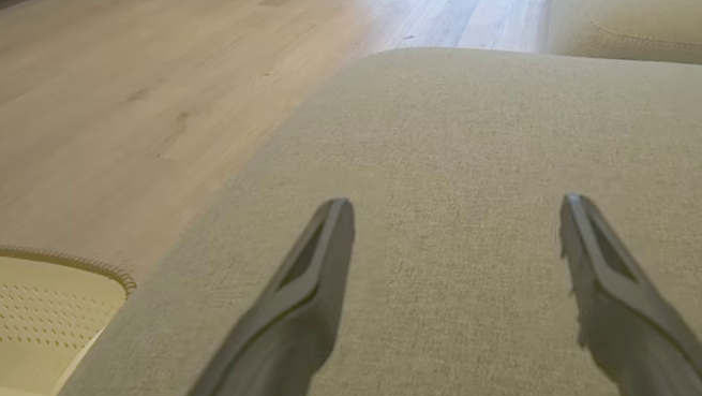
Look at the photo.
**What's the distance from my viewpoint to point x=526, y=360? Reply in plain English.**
I'd estimate 22.1cm.

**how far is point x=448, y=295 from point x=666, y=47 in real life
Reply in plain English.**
Best guess: 54.7cm.

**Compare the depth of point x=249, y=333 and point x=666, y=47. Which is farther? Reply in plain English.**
Farther: point x=666, y=47

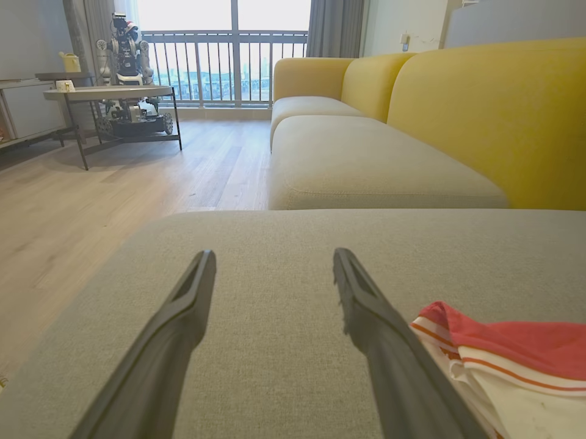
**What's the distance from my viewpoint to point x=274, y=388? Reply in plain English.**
I'd estimate 22.2cm.

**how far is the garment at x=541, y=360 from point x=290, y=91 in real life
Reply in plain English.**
Best guess: 278.9cm.

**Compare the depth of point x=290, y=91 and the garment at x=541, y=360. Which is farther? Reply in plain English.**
Farther: point x=290, y=91

